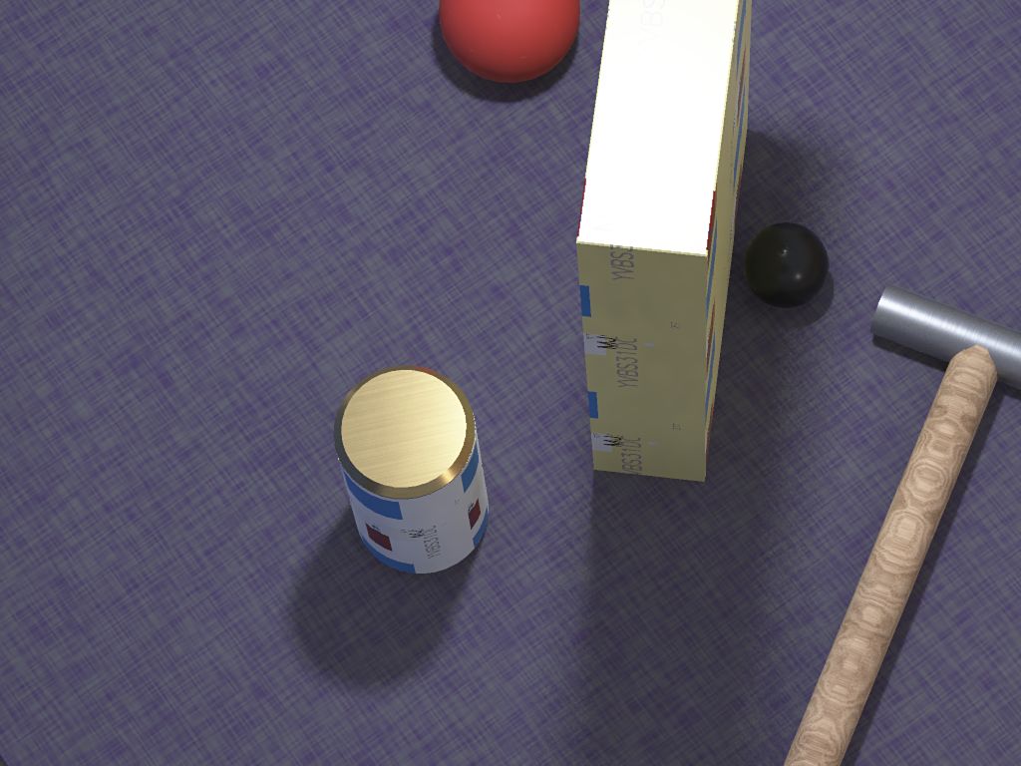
**Give me the range from the camera to the box at (661, 228). No need to be exact.**
~1.5 m

**Give me the range from the camera to pixel (851, 687). No need to be exact.**
~1.7 m

**Give me the range from the camera to pixel (936, 467). No need to be exact.**
~1.7 m

**Give me the range from the camera to pixel (386, 454). No need to be exact.**
~1.6 m

**Give me the range from the camera to the ball at (786, 265). No need to be exact.**
~1.7 m

**Give me the range from the camera to the can at (412, 468). No need to be exact.**
~1.6 m

**does pixel (546, 597) sit further than 0.69 m away from the lens**
yes

**How far apart are pixel (486, 13) and the can at (412, 468) in real space, point to point? No need to be exact.**
~0.3 m

